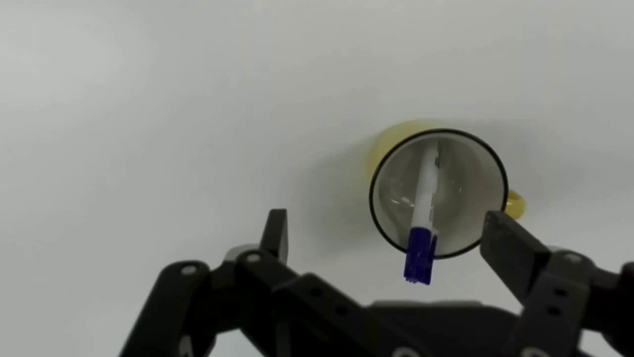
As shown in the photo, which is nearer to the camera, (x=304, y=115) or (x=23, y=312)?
(x=304, y=115)

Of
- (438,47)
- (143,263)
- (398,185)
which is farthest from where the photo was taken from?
(143,263)

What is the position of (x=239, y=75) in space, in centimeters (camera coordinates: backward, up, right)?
(-32.3, 9.3, -7.1)

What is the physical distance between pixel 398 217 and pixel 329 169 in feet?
0.26

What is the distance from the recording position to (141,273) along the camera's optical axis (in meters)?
0.39

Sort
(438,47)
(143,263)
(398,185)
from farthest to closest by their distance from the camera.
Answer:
(143,263), (398,185), (438,47)

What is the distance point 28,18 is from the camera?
315mm

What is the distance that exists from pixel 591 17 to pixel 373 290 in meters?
0.31

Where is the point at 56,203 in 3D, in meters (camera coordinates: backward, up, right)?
(-0.370, -0.024, -0.268)

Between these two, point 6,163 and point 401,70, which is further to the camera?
point 6,163

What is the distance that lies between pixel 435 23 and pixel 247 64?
0.534 ft

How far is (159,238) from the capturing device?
378mm

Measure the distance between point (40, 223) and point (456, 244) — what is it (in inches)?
16.00

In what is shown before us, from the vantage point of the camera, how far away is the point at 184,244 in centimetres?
37.9

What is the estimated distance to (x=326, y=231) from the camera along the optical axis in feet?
1.21

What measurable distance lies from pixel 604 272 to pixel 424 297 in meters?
0.29

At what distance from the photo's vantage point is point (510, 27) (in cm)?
30.1

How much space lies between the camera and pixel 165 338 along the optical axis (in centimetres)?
8.2

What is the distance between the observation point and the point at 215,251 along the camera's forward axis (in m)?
0.38

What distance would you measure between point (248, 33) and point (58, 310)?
37.3cm

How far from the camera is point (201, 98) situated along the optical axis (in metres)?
0.33

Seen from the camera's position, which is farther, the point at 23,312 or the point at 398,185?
the point at 23,312

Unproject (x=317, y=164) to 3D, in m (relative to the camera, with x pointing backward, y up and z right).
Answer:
(-0.347, 0.015, -0.002)
